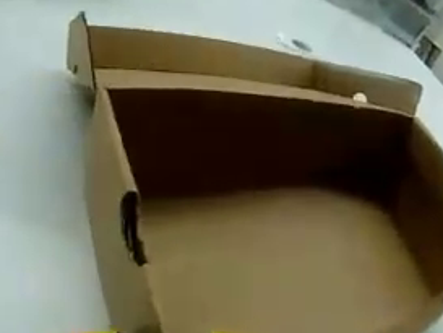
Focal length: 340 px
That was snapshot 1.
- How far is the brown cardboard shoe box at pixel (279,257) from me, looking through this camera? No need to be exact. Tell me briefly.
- 23 centimetres.
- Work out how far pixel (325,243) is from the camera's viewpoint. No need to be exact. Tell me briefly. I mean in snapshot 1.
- Estimated at 26 centimetres.
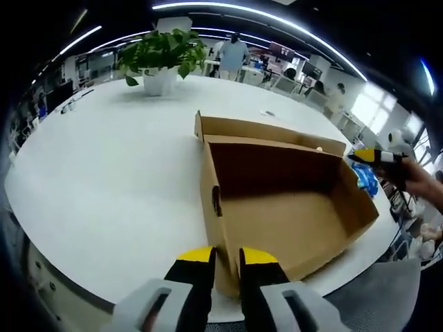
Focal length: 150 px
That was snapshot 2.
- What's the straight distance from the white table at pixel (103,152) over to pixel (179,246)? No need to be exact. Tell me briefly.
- ~26 centimetres
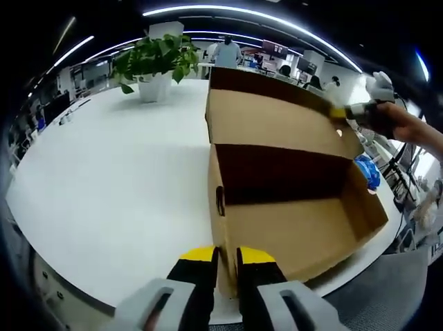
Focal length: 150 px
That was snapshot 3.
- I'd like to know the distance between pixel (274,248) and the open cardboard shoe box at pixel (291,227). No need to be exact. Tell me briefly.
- They're about 4 centimetres apart.
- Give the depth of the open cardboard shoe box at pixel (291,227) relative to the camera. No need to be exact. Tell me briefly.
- Roughly 19 centimetres from the viewpoint.
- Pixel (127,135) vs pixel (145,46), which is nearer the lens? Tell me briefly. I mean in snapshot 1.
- Pixel (127,135) is in front.
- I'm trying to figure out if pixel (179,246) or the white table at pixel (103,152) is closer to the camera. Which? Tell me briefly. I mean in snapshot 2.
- Looks like pixel (179,246).
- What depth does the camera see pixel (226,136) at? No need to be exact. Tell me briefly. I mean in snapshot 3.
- It's 18 centimetres away.
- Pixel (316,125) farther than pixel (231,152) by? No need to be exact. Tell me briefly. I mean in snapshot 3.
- It's 7 centimetres farther away.
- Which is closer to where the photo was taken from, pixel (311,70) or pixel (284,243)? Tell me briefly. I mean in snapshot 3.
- Pixel (284,243), by the look of it.
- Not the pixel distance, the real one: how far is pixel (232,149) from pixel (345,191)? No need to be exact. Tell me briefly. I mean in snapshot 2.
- They're about 24 centimetres apart.
